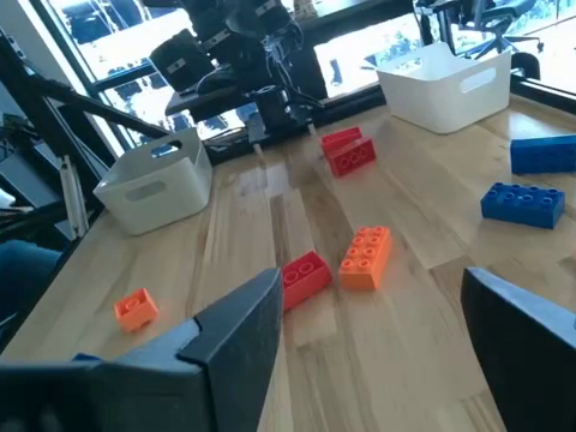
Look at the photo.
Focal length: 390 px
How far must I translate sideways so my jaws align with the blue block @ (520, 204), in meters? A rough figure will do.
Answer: 0.15 m to the right, roughly.
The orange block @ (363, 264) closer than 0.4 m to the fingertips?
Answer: Yes.
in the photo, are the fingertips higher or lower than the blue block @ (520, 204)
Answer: In the photo, the fingertips appear lower than the blue block @ (520, 204).
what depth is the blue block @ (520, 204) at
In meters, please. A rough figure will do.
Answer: Maybe 0.34 m.
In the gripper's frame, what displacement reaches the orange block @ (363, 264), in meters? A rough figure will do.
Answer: It's 0.01 m to the right, 0.10 m down and 0.21 m forward in the gripper's frame.
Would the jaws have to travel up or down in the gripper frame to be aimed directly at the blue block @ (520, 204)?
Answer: In the gripper's own frame, pointing straight at the blue block @ (520, 204) requires the gripper to move down.
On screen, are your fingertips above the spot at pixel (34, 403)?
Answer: Yes.
